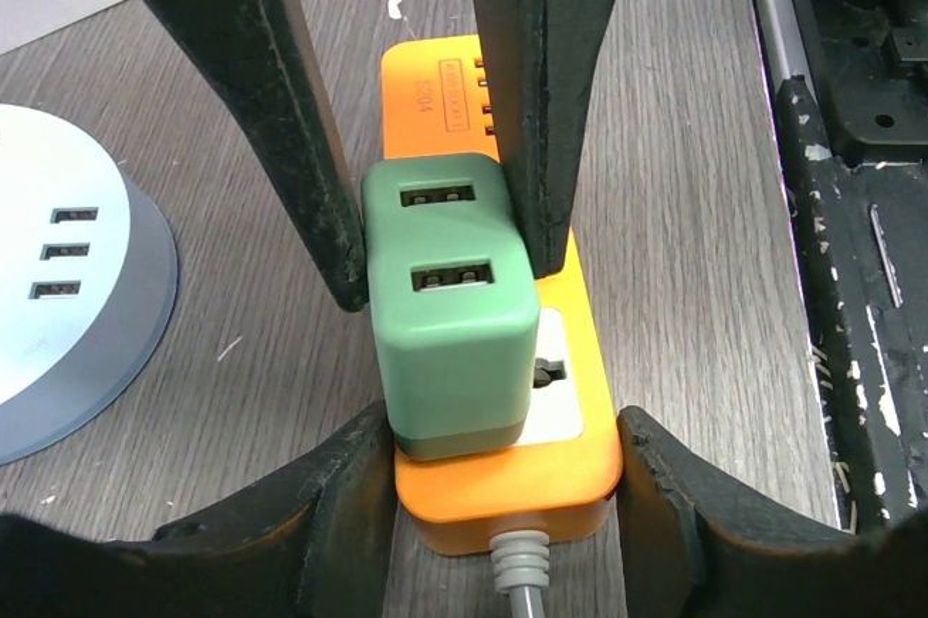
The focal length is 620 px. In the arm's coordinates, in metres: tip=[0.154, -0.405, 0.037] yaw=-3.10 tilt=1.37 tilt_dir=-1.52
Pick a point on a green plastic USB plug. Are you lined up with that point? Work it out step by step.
Green plastic USB plug: pixel (454, 301)
Where the gripper would land if lowered vertically: (504, 417)
Gap right in the picture ≈ -0.002 m
Gap up in the picture ≈ -0.007 m, ignoring height (the point only appears above the landing spot because of the viewpoint)
Picture right, in the arm's axes = (cos(yaw), sin(yaw)) = (cos(-3.10), sin(-3.10)) = (-0.999, -0.042)
Picture up, in the arm's axes = (-sin(yaw), cos(yaw)) = (0.042, -0.999)
Move = gap right · picture right + gap up · picture up = -0.002 · (-0.999, -0.042) + (-0.007) · (0.042, -0.999) = (0.002, 0.007) m
Target = tip + move = (0.154, -0.405) + (0.002, 0.007) = (0.156, -0.398) m
Distance to move = √(0.002² + 0.007²) = 0.007 m
Lined up (within 0.02 m)? 0.007 < 0.02, so yes
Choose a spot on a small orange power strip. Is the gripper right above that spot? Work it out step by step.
Small orange power strip: pixel (476, 496)
Where the gripper would land if lowered vertically: (504, 417)
Gap right in the picture ≈ -0.004 m
Gap up in the picture ≈ -0.024 m
Picture right, in the arm's axes = (cos(yaw), sin(yaw)) = (cos(-3.10), sin(-3.10)) = (-0.999, -0.042)
Picture up, in the arm's axes = (-sin(yaw), cos(yaw)) = (0.042, -0.999)
Move = gap right · picture right + gap up · picture up = -0.004 · (-0.999, -0.042) + (-0.024) · (0.042, -0.999) = (0.003, 0.024) m
Target = tip + move = (0.154, -0.405) + (0.003, 0.024) = (0.157, -0.381) m
Distance to move = √(0.003² + 0.024²) = 0.024 m
Lined up (within 0.02 m)? 0.024 ≥ 0.02, so no
